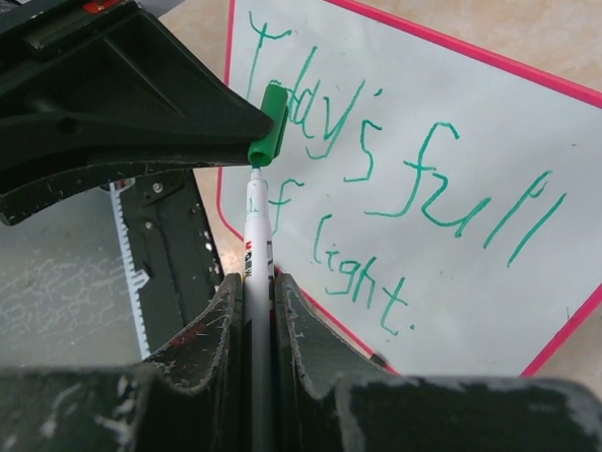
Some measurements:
Would pixel [372, 236] be more than 200 millimetres from the camera in this shot? Yes or no? -> yes
Now determine: pixel [215, 184] or pixel [366, 103], which is farther from the camera? -> pixel [215, 184]
Tell me the distance between the camera and pixel [326, 211]. Write numbers in words. -> three hundred ninety-three millimetres
depth of pixel [403, 160]
Write numbers in words. -> three hundred seventeen millimetres
Find the distance between pixel [291, 41] and the camera. Write numbers in words. -> three hundred forty-nine millimetres
How far off is pixel [366, 103] from pixel [403, 160]? Write numbers in words. -> fifty millimetres
I want to know how far pixel [89, 28] is from the camera. Write numbers in words. -> one hundred seventy-three millimetres
how far is it pixel [215, 184] to pixel [89, 28]
Write numbers in words. -> four hundred eight millimetres
